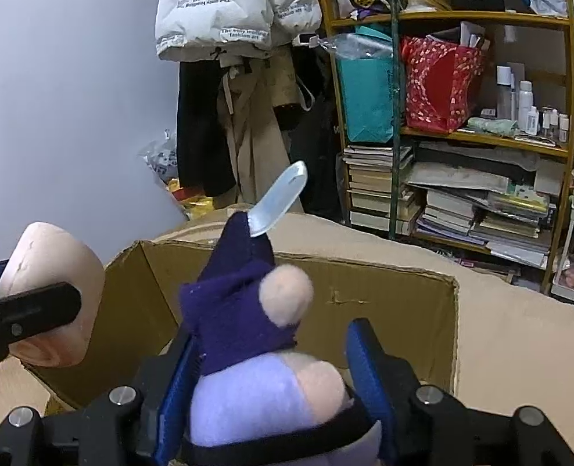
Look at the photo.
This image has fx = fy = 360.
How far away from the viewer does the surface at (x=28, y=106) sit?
88.2 cm
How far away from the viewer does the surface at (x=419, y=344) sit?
22.4 cm
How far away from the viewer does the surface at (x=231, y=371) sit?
8.4 cm
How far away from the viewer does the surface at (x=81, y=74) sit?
97.6 cm
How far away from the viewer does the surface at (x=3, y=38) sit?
74.4 cm
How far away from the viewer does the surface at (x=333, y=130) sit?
115.4 cm
